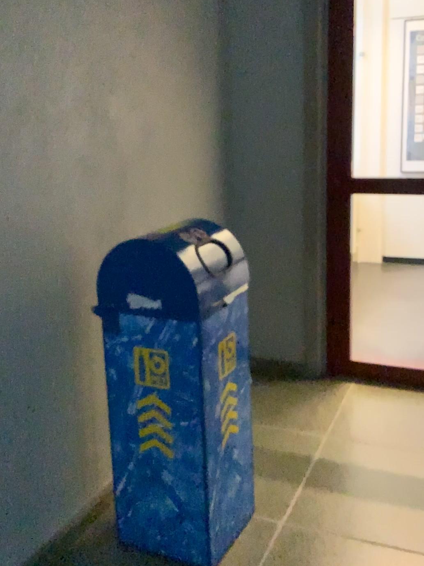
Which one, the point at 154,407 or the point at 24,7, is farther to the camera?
the point at 154,407

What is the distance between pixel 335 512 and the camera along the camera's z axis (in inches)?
97.9

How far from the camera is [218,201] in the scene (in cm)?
350

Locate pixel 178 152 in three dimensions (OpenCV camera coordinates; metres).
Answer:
(-0.15, -0.60, 3.01)

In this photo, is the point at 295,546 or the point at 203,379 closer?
the point at 203,379

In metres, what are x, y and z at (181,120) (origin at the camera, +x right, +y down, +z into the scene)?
(-0.14, -0.75, 3.01)

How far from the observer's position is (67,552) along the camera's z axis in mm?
2301

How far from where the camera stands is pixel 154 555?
2.30 metres

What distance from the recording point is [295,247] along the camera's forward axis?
11.7 ft

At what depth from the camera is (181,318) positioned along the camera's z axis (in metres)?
2.03

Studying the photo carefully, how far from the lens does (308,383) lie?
3652 millimetres

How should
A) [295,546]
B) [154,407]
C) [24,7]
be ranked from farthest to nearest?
[295,546]
[154,407]
[24,7]

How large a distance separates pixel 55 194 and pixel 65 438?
86 centimetres

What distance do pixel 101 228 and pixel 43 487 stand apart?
92 cm

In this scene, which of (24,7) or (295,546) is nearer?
(24,7)

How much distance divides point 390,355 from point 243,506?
186cm

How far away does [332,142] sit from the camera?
336cm

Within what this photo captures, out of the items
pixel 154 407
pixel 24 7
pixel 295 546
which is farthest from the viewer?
pixel 295 546

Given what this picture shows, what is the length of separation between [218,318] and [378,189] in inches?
70.8

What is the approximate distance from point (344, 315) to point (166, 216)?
4.01ft

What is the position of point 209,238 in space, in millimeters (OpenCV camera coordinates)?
(-8, -145, 2141)

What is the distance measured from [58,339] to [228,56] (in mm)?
1883

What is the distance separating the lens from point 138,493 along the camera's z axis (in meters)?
2.28
